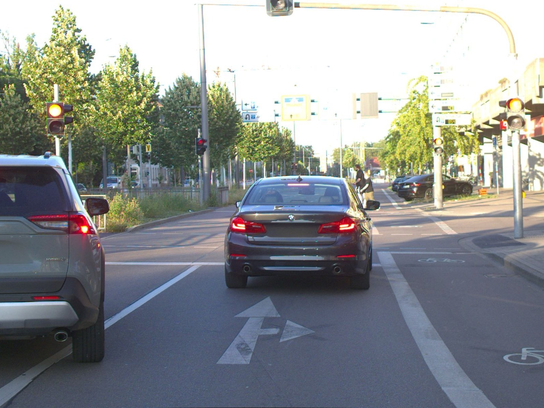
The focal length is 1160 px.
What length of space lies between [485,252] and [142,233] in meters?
8.92

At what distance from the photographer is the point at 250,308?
1286cm

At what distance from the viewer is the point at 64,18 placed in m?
36.1

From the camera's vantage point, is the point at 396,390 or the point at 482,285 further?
the point at 482,285

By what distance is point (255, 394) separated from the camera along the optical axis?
26.1 feet

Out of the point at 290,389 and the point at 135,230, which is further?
the point at 135,230

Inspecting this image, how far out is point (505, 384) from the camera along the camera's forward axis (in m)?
8.32

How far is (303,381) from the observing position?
843cm

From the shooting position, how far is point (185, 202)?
44.3m

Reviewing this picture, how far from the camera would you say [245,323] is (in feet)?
38.1

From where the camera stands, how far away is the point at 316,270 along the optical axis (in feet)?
46.5

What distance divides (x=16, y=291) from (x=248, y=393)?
1.76 m

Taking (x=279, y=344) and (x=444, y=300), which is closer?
(x=279, y=344)

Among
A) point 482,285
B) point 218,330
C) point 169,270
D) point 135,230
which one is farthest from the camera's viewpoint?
point 135,230

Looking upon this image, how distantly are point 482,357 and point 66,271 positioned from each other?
3.56 m

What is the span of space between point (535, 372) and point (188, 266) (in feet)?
33.4

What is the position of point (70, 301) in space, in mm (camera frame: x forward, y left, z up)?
(8047, 1396, -668)

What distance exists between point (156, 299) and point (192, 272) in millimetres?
3515

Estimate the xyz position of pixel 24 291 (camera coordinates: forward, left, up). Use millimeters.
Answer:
(8074, 1720, -606)

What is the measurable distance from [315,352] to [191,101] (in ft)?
171

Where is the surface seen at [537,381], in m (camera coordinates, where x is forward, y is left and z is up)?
(8.48, -1.92, -1.28)

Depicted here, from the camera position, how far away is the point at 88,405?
24.5ft

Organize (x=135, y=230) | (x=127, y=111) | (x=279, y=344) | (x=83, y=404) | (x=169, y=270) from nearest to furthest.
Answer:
1. (x=83, y=404)
2. (x=279, y=344)
3. (x=169, y=270)
4. (x=135, y=230)
5. (x=127, y=111)
